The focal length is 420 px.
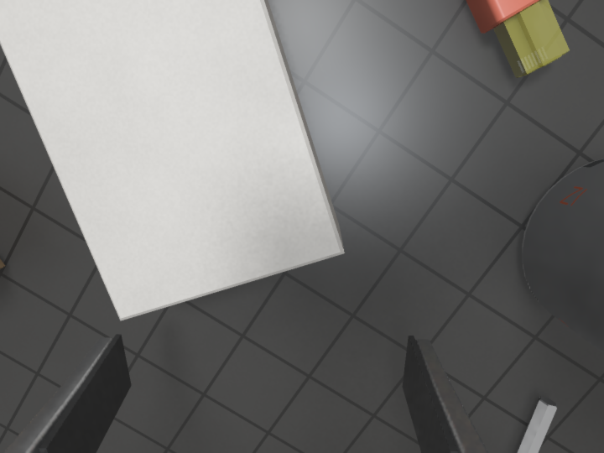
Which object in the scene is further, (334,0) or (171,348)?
(171,348)

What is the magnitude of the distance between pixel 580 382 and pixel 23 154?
19.2cm

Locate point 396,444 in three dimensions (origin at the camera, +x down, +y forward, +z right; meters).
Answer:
(0.075, 0.145, 0.033)

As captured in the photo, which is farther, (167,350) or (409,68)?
(167,350)

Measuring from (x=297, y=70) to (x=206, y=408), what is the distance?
116 millimetres

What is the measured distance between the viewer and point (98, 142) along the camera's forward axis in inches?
3.70

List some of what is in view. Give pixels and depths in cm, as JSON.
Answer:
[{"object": "plug", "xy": [522, 31], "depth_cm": 10.8}, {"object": "box", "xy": [173, 141], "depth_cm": 9.3}]

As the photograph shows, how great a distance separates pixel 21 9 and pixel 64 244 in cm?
7.2

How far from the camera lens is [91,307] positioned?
140 millimetres

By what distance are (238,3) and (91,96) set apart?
0.038 meters

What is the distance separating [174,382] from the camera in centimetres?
14.4

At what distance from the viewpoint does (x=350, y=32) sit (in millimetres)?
119

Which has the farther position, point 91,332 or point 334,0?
point 91,332

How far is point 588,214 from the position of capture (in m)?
0.099

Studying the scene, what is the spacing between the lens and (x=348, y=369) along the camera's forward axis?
0.460 feet

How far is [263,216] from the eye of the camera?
0.096 meters

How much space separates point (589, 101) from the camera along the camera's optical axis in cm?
12.0

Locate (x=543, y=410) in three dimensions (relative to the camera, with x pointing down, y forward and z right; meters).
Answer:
(0.059, 0.135, 0.077)
